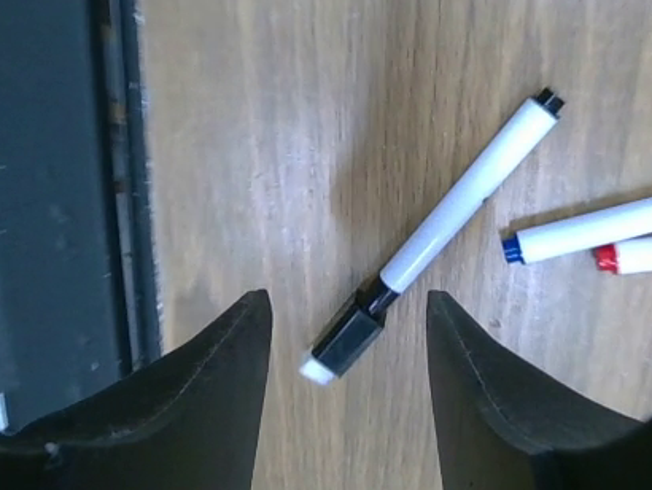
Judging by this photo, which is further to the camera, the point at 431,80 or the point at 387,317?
the point at 387,317

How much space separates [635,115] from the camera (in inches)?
6.39

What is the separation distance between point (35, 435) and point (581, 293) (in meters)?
0.156

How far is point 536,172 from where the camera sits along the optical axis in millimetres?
173

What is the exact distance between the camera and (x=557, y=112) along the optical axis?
0.166 meters

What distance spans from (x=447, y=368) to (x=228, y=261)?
0.108 metres

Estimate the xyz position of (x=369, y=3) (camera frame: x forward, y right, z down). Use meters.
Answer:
(0.165, 0.012, -0.065)

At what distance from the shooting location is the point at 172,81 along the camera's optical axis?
0.601 ft

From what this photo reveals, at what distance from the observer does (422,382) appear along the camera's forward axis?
20.6cm

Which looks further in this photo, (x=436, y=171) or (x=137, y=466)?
(x=436, y=171)

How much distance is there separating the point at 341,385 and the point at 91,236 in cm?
9.6

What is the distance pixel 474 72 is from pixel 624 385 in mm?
110

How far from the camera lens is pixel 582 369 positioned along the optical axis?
0.635 ft

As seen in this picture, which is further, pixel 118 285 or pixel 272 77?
pixel 118 285

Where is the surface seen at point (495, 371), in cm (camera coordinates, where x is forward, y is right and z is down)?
(9.2, 2.5, 1.9)

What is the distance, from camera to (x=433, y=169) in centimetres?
17.8

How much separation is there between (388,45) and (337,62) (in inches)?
0.59

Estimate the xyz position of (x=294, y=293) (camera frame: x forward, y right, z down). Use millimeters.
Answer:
(202, -10, 15)

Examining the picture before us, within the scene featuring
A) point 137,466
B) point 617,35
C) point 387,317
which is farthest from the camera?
point 387,317

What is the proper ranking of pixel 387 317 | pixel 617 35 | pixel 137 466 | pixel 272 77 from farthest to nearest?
pixel 387 317
pixel 272 77
pixel 617 35
pixel 137 466

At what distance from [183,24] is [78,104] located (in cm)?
4.3

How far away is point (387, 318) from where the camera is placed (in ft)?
0.653

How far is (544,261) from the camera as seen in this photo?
0.182 meters
